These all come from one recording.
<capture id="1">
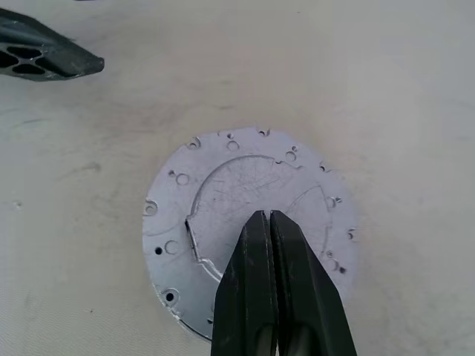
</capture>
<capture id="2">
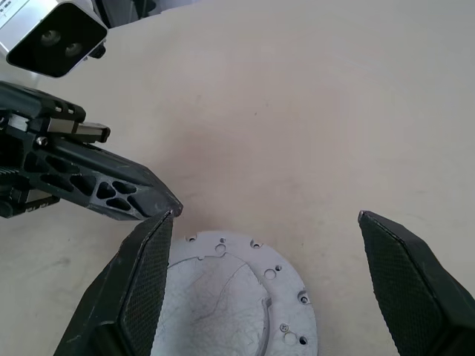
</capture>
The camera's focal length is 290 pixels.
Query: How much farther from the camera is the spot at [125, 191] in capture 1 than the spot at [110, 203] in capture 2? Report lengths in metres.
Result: 0.030m
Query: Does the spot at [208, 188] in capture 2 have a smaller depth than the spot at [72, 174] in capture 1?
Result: no
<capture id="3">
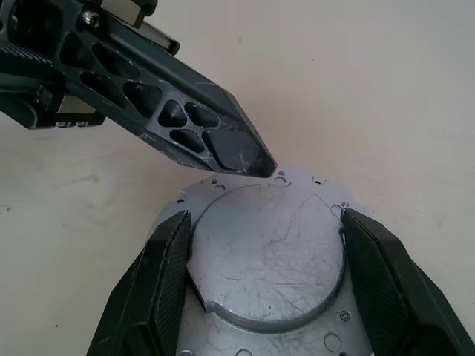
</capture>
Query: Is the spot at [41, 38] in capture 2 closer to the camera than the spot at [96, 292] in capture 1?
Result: yes
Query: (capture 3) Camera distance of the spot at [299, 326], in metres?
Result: 0.083m
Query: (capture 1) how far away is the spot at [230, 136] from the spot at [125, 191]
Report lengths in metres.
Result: 0.080m
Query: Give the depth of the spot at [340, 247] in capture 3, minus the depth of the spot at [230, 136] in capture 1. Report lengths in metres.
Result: -0.025m
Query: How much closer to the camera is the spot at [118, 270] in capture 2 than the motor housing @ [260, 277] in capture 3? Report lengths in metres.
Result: 0.020m
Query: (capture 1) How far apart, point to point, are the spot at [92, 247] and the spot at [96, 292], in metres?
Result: 0.023m
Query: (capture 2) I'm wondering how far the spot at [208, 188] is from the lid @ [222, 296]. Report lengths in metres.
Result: 0.095m
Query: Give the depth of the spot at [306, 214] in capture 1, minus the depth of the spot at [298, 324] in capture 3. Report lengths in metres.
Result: 0.027m
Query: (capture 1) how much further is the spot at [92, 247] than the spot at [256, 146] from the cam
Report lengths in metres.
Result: 0.034m
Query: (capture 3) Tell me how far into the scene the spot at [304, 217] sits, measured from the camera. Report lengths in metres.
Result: 0.103m
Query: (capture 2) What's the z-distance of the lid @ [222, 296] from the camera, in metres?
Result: 0.118m
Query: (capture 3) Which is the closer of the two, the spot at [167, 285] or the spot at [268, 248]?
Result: the spot at [167, 285]
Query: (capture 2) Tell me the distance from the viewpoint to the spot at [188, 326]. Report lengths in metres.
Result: 0.110m
